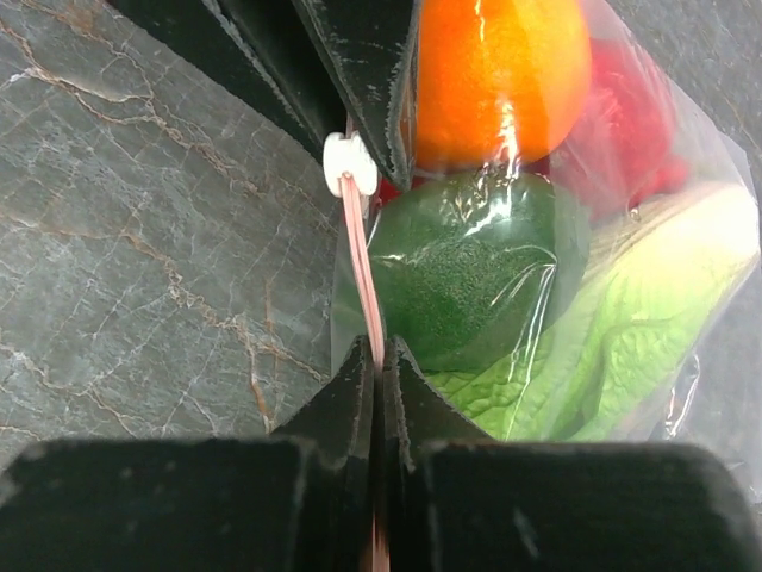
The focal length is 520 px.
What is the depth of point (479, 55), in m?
0.15
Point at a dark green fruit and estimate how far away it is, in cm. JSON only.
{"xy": [461, 269], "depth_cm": 16.1}
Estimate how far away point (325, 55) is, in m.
0.09
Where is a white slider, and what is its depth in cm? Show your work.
Pixel: (347, 165)
Edge pixels: (323, 165), (375, 163)
Apparent size = sqrt((375 - 323)^2 + (165 - 163)^2) = 52 px
Real size ≈ 1.3 cm
Depth = focal length * real size / apparent size = 520 * 1.3 / 52 = 13.0 cm
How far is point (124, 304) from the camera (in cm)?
18.8
